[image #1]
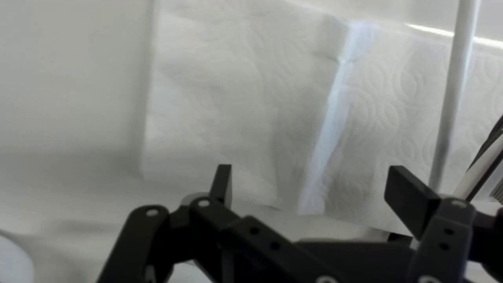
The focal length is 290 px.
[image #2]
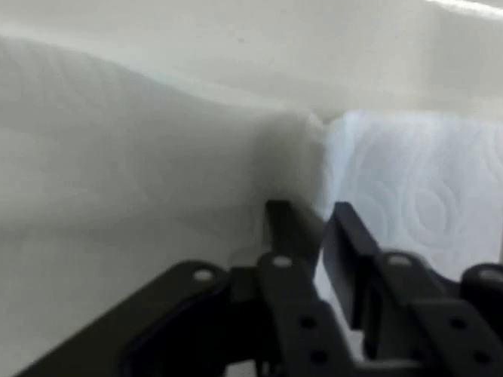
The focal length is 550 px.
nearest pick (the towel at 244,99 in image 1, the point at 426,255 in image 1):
The point at 426,255 in image 1.
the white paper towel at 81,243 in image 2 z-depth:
19 cm.
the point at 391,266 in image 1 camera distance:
8 cm.
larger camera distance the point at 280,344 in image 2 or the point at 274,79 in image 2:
The point at 274,79 in image 2.
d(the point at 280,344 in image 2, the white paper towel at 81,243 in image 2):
12 cm.
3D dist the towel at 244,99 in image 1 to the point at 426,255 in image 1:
17 cm.
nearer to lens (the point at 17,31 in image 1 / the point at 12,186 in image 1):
The point at 17,31 in image 1.
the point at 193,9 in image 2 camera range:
16 cm.
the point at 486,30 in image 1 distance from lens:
20 cm.
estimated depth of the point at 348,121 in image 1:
24 cm.
